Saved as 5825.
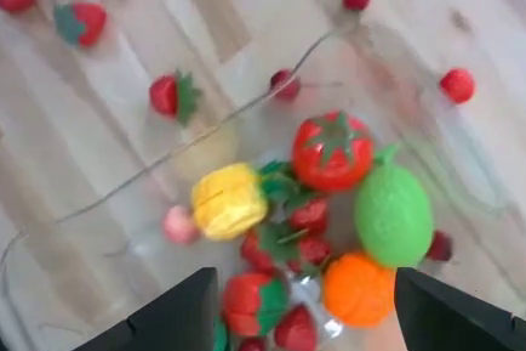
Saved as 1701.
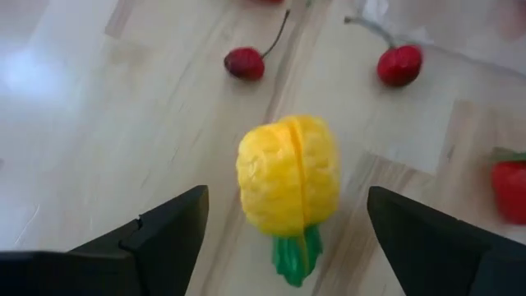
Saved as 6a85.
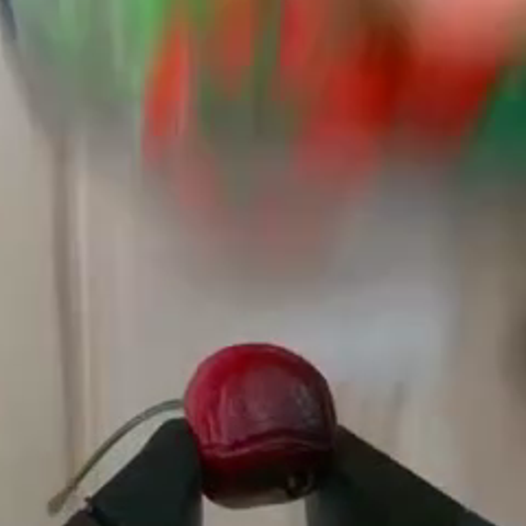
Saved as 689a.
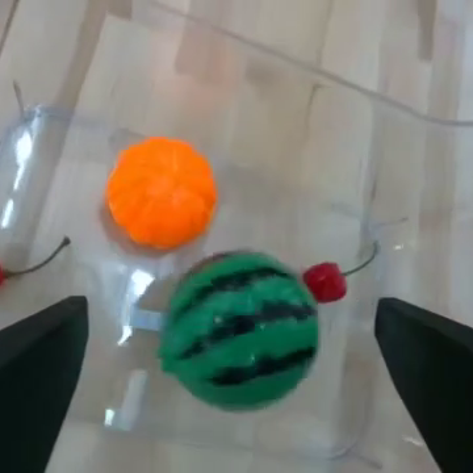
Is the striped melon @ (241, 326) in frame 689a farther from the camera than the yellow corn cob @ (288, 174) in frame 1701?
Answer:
yep
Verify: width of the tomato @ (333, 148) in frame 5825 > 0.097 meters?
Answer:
nope
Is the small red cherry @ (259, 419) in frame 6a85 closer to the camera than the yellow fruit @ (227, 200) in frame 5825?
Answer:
yep
